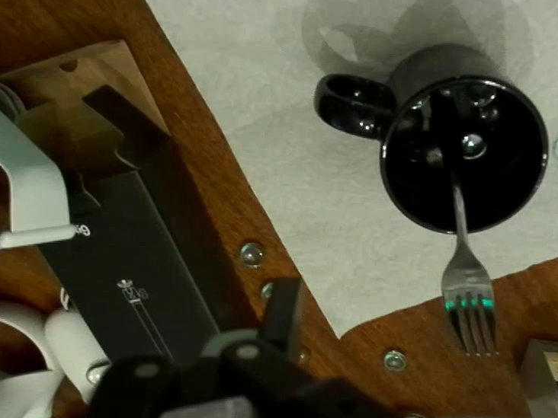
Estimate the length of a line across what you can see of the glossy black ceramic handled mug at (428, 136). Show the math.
Real size ≈ 7.2 cm
Endpoints: (382, 177), (499, 76)
Apparent size = √((499 − 382)² + (177 − 76)²) = 155 px
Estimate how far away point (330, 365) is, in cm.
45.6
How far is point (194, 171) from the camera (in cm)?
38.4
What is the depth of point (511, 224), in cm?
39.2
